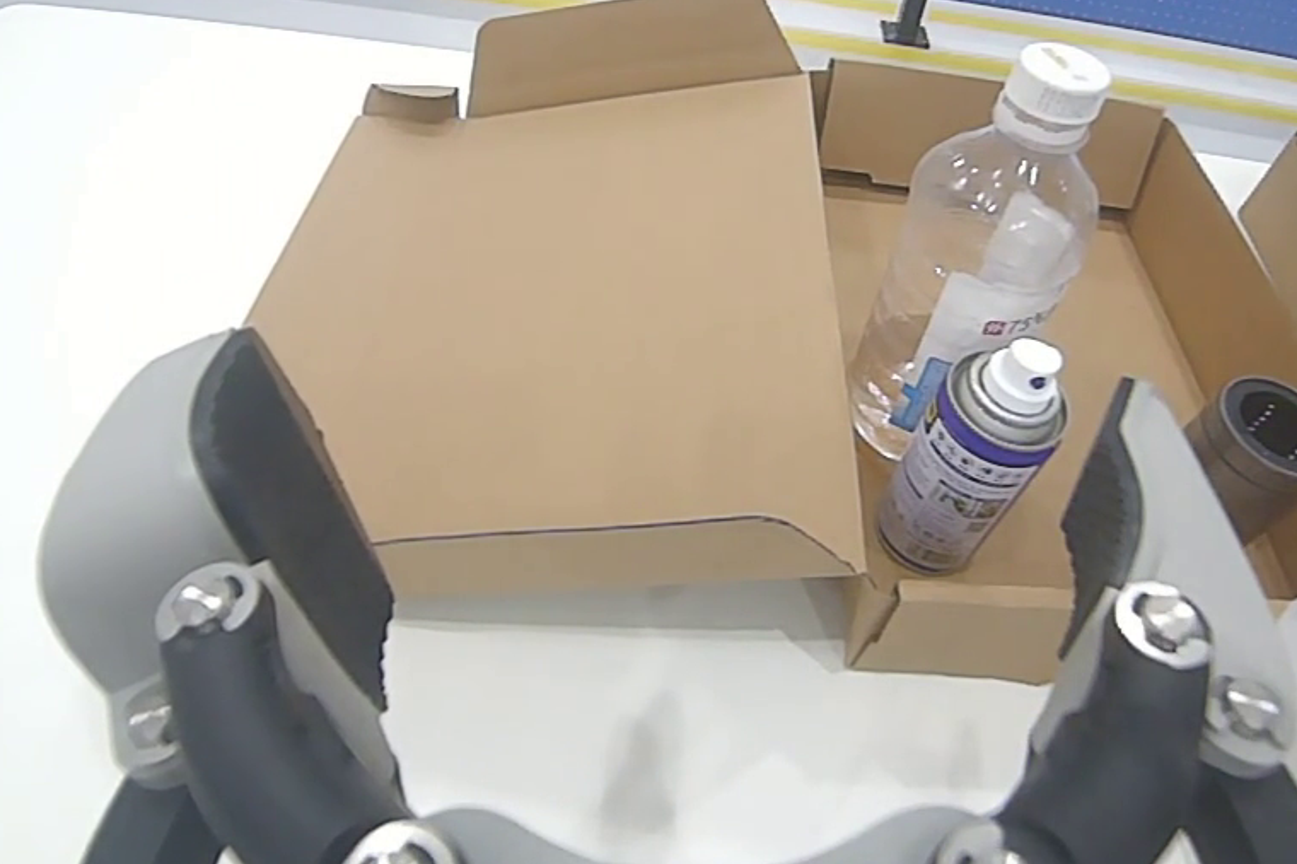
required jaw opening for the spray can at pixel x=971, y=465: 4.1 cm
est. distance the spray can at pixel x=971, y=465 to the black cylinder at pixel x=1267, y=437: 14.6 cm
viewer distance to the spray can at pixel x=971, y=465: 27.7 cm
